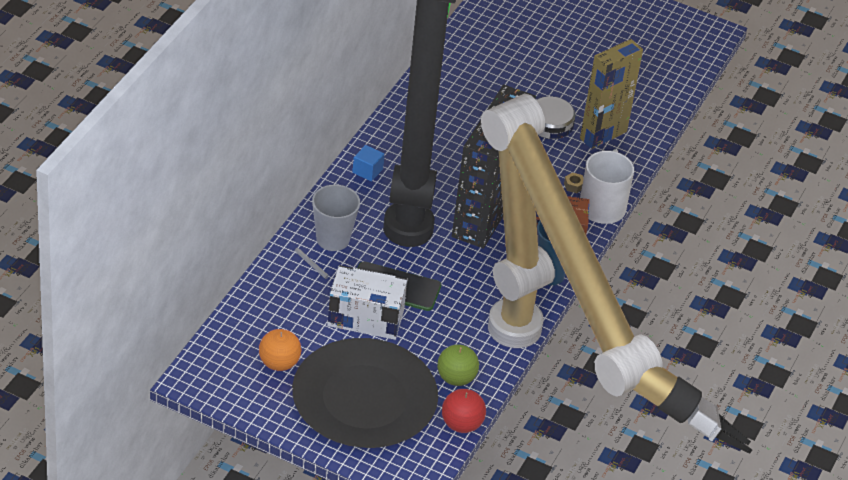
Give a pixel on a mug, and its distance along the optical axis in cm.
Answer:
(607, 185), 423.5 cm

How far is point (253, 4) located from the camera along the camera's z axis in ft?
13.801

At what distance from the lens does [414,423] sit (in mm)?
3917

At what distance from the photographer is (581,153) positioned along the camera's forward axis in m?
4.424

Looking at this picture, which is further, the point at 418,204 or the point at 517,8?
the point at 517,8

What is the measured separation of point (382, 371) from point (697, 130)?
1.852m

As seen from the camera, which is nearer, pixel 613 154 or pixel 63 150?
pixel 63 150

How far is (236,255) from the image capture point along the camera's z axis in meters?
4.614

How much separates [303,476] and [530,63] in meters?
0.939

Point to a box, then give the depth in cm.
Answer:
[611,93], 435.8 cm

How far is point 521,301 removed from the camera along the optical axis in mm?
4014

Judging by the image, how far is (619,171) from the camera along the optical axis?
169.71 inches

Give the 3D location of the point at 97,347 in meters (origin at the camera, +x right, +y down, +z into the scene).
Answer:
(-0.554, 0.182, 4.148)

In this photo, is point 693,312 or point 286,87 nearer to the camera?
point 286,87

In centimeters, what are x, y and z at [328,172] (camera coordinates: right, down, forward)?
(-16.9, -12.0, 433.1)

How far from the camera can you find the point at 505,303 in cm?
403.7

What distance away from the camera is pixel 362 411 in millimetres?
3937

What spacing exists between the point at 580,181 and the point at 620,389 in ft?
2.608

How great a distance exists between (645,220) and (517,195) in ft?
5.143
